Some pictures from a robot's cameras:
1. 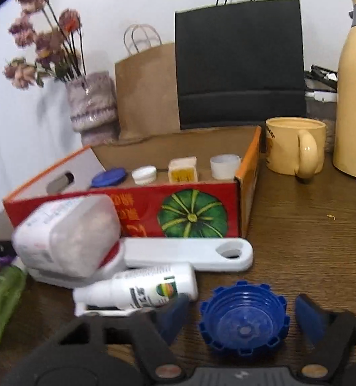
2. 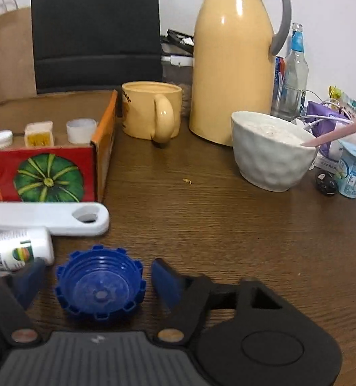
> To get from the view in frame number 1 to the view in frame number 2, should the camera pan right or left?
Right.
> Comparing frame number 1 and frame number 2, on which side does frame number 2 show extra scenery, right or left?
Right.
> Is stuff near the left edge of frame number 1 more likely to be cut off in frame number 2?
Yes.
